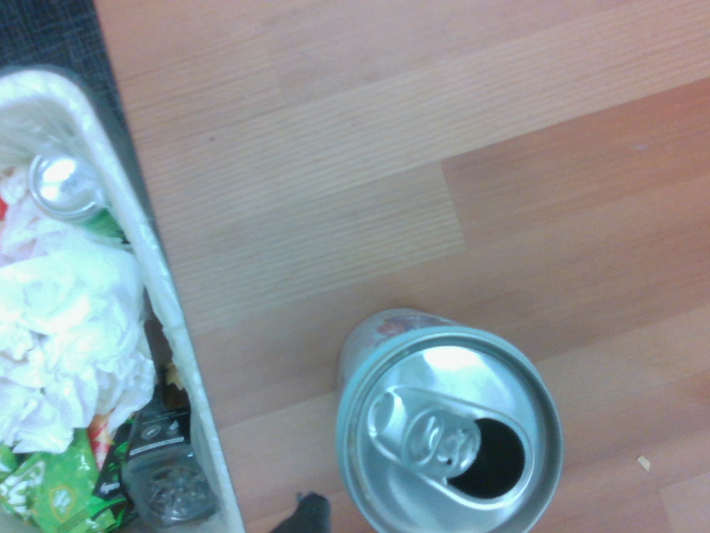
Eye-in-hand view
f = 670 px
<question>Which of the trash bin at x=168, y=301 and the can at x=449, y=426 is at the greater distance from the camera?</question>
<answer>trash bin</answer>
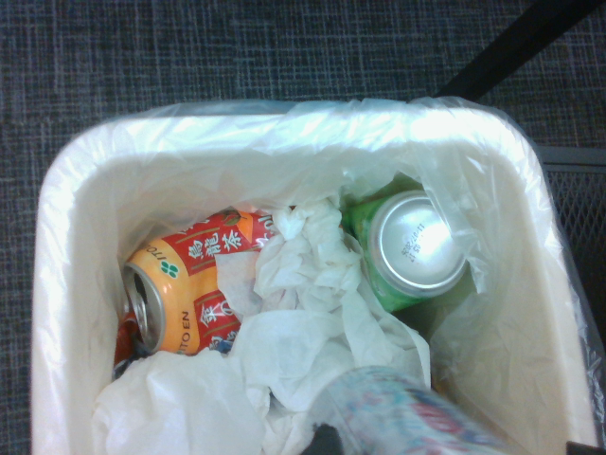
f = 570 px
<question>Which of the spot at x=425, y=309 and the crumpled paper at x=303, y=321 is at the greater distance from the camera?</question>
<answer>spot at x=425, y=309</answer>
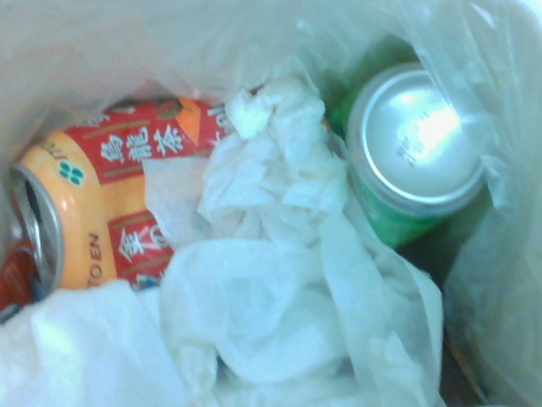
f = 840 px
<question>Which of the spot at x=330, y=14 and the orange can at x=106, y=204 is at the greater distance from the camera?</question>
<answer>orange can at x=106, y=204</answer>
